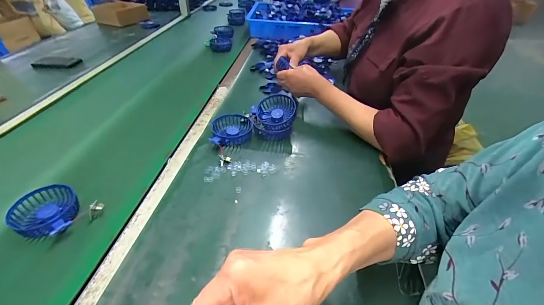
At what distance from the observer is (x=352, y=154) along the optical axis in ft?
1.924

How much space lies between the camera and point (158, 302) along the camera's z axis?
33.9cm

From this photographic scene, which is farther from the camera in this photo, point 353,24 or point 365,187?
point 353,24

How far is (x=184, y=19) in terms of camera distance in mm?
1270

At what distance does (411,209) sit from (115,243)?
0.406 metres

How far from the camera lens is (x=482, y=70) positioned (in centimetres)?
48.9

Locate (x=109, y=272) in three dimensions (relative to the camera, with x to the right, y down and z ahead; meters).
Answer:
(-0.220, 0.162, 0.366)

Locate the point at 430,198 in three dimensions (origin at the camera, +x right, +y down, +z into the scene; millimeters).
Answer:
(182, 52, 309)

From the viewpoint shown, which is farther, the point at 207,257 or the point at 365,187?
the point at 365,187

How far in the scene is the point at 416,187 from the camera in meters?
0.325

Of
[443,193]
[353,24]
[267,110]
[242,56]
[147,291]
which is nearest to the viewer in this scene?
[443,193]

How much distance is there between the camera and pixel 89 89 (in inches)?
36.13

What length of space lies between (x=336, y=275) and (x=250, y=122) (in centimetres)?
41.5

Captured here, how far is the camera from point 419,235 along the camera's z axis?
0.299 meters

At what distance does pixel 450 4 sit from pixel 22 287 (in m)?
0.765

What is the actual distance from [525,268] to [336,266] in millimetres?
139

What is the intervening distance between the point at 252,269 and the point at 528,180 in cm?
23.8

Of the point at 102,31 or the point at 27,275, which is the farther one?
the point at 102,31

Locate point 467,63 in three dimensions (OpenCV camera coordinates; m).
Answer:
(0.340, -0.156, 0.469)

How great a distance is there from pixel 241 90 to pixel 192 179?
1.195ft

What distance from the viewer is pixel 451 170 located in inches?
12.36

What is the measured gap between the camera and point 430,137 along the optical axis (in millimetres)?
540

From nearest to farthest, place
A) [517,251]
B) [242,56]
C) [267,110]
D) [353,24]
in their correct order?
[517,251] < [267,110] < [353,24] < [242,56]
